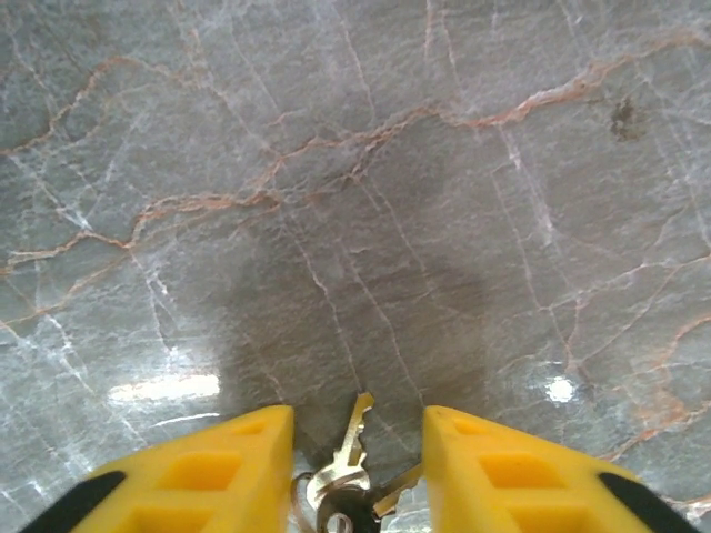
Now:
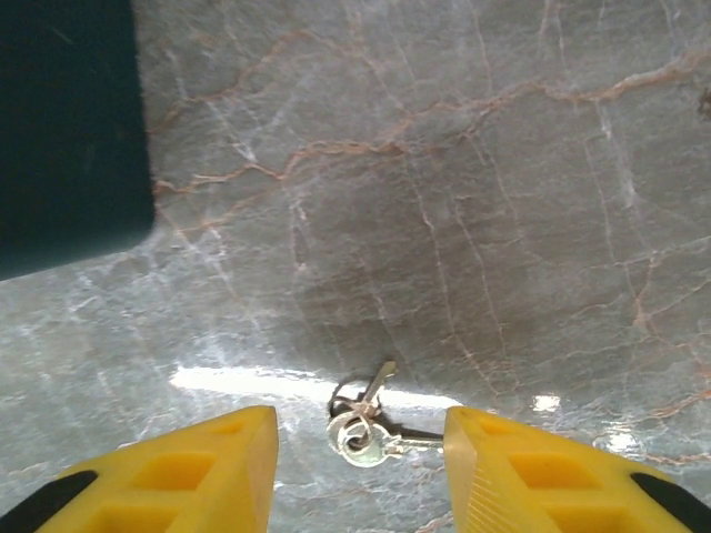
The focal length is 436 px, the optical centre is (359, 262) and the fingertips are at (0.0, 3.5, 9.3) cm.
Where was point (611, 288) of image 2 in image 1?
[538, 336]
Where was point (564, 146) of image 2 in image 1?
[469, 180]
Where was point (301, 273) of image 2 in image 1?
[174, 359]
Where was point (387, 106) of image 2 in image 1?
[249, 147]
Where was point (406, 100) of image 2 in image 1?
[272, 138]
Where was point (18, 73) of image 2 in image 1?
out of view
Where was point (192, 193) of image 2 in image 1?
[13, 275]
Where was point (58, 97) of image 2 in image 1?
out of view
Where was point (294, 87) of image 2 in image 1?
[126, 130]
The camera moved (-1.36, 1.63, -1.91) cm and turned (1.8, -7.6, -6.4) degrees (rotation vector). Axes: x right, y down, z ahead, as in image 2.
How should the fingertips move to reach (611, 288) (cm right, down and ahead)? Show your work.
Same point in image 1: (538, 336)
Lens distortion: small
Corrected for the turn = (538, 336) rotated by (-1.8, 7.6, 6.4) degrees = (600, 380)
Disparity in y = 380 - 288 = 92 px
Pixels from centre = 380 - 262 = 118 px
Depth = (focal length * move down - pixels from centre * move ahead) / disparity = (436 * 1.63 - 118 * (-1.91)) / 92 = (710.68 - (-225.38)) / 92 = 936.06 / 92 = 10.2 cm
Right of the camera = (x - centre x) * depth / focal length = (611 - 359) * 10.2 / 436 = 5.9 cm
Down from the camera = (y - centre y) * depth / focal length = (288 - 262) * 10.2 / 436 = 0.6 cm
Offset = (right, down, depth) - fingertips = (5.9, 0.6, 10.2) - (0.0, 3.5, 9.3) = (5.9, -2.9, 0.9) cm
Is that point where the fingertips would close? no
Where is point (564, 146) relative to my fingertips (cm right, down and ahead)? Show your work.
Same point in image 1: (469, 180)
Lens distortion: small
Corrected for the turn = (469, 180) rotated by (-1.8, 7.6, 6.4) degrees = (540, 207)
Disparity in y = 207 - 146 = 61 px
Pixels from centre = 207 - 262 = -55 px
Depth = (focal length * move down - pixels from centre * move ahead) / disparity = (436 * 1.63 - (-55) * (-1.91)) / 61 = (710.68 - 105.05) / 61 = 605.63 / 61 = 9.9 cm
Right of the camera = (x - centre x) * depth / focal length = (564 - 359) * 9.9 / 436 = 4.7 cm
Down from the camera = (y - centre y) * depth / focal length = (146 - 262) * 9.9 / 436 = -2.6 cm
Offset = (right, down, depth) - fingertips = (4.7, -2.6, 9.9) - (0.0, 3.5, 9.3) = (4.7, -6.1, 0.6) cm
Is that point where the fingertips would close? no
